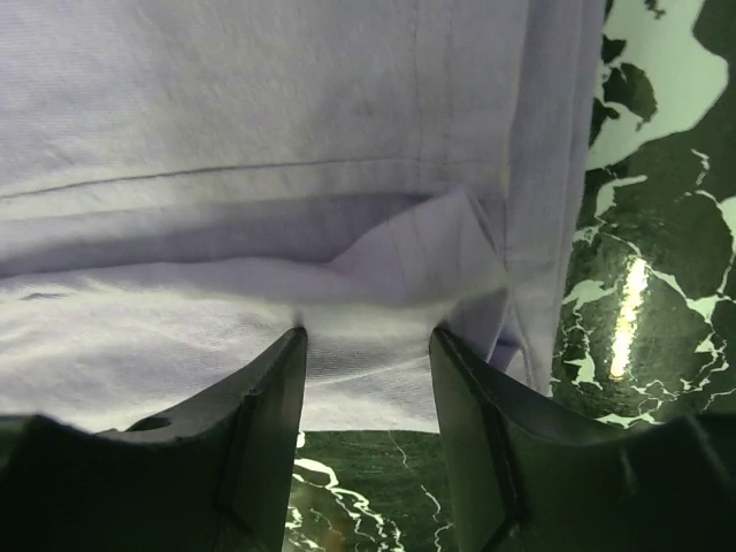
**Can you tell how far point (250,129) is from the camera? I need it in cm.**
10.5 cm

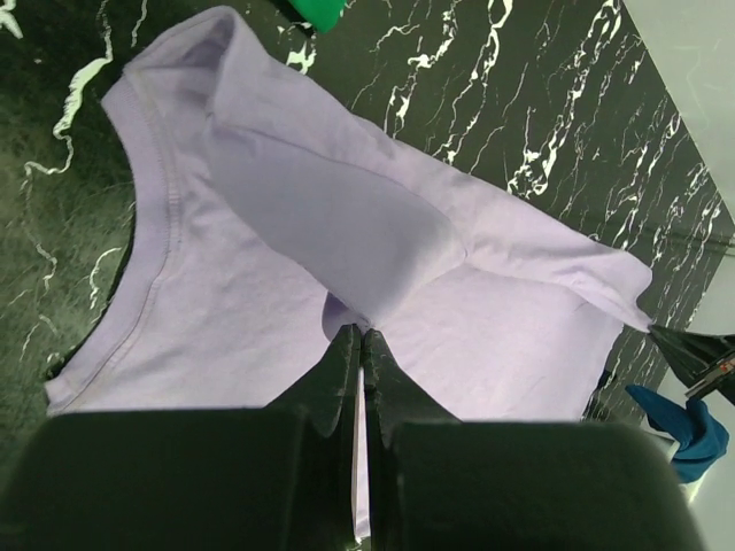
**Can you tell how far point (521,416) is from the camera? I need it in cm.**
57.5 cm

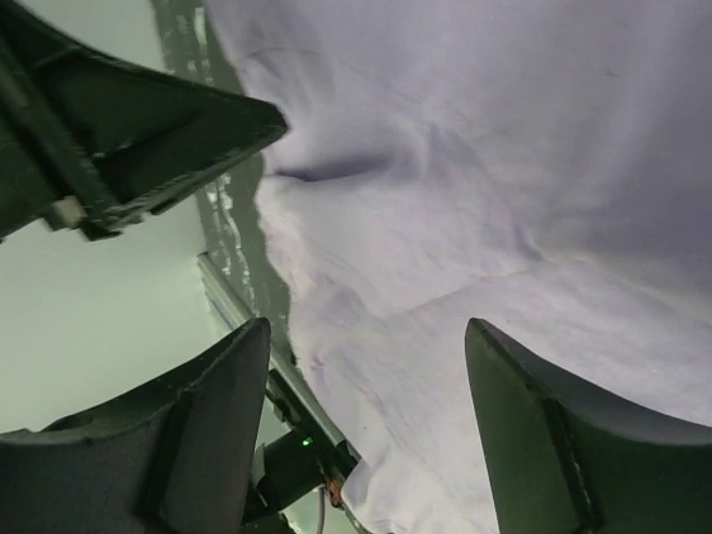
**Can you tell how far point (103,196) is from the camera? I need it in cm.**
18.7 cm

